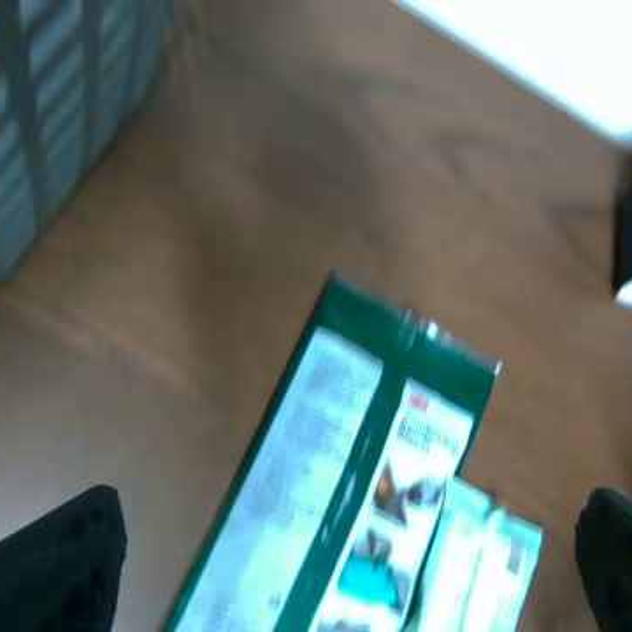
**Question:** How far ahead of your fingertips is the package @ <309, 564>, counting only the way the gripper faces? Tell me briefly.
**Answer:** The axial distance from the jaws to the package @ <309, 564> is 16.2cm.

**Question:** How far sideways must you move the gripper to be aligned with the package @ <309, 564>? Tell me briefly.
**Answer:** The lateral move that lines the hand up with the package @ <309, 564> is 2.1cm left.

